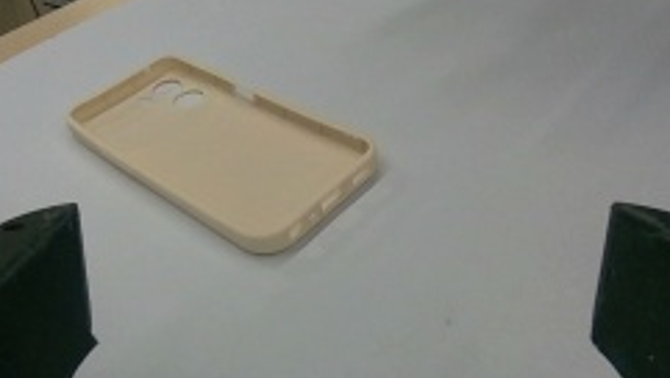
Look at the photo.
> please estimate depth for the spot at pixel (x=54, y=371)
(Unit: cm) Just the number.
8.1
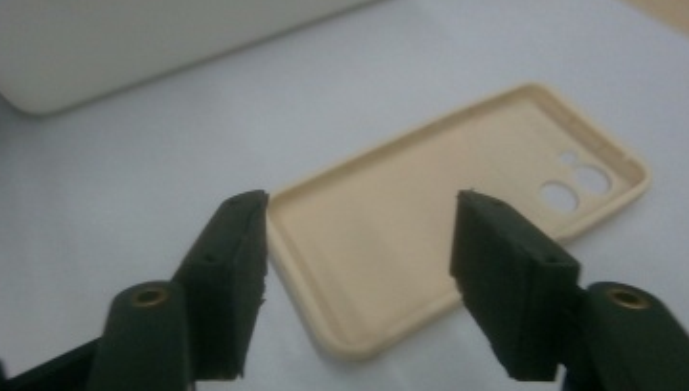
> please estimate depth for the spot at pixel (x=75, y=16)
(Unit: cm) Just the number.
18.5
